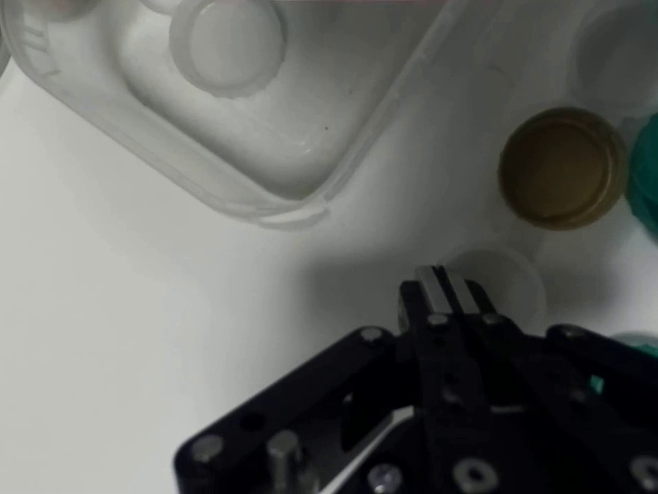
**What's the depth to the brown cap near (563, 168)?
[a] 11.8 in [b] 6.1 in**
[b] 6.1 in

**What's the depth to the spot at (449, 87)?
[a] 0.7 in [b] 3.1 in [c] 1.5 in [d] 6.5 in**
[d] 6.5 in

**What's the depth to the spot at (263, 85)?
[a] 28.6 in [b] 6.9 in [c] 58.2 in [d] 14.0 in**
[b] 6.9 in

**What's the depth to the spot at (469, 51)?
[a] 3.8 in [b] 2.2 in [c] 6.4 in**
[c] 6.4 in

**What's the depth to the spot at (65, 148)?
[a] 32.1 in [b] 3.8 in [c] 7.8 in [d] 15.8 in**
[c] 7.8 in

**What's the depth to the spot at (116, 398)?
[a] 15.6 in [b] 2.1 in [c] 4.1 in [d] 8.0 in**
[d] 8.0 in

